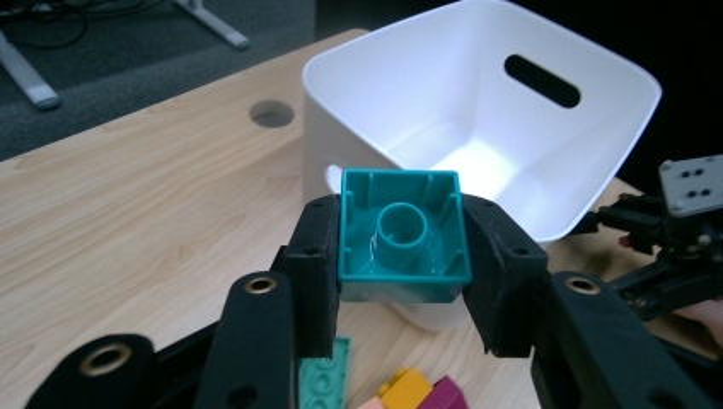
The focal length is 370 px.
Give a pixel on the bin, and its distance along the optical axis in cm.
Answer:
(548, 162), 38.9 cm

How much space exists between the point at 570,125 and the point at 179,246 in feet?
1.23

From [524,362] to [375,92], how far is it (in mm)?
247

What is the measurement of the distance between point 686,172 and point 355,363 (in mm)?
275

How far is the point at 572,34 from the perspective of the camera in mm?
325

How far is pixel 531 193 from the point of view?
39.7 cm

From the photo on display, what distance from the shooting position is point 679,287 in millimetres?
266

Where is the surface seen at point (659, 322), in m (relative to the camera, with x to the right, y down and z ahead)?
(0.268, 0.106, 0.331)

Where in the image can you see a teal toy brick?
(404, 236)

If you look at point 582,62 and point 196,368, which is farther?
point 582,62

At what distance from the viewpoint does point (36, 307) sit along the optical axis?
0.25 meters

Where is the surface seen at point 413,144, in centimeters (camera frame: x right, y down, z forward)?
(5.8, -6.8, 41.4)

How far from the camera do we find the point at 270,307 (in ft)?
0.21

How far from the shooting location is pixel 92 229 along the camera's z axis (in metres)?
0.29

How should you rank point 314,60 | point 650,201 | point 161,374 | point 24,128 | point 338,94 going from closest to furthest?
point 161,374 → point 314,60 → point 338,94 → point 650,201 → point 24,128

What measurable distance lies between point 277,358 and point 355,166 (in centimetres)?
16.5

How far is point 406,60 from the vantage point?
318 mm

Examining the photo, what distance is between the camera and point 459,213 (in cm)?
9.6

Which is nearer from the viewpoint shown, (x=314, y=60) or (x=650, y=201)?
(x=314, y=60)
